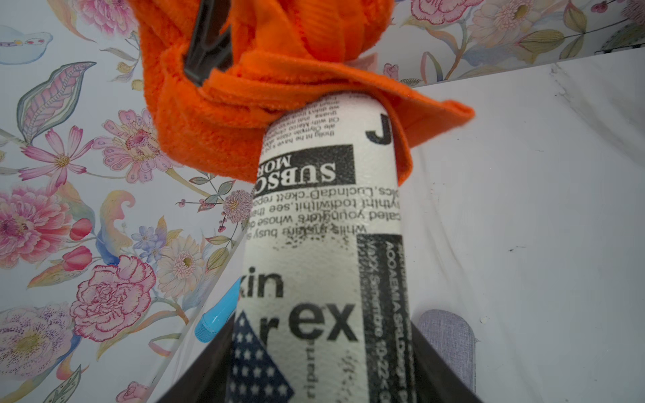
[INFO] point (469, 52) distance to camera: 20.5 in
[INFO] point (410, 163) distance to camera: 4.2 in
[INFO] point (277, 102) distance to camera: 3.5 in
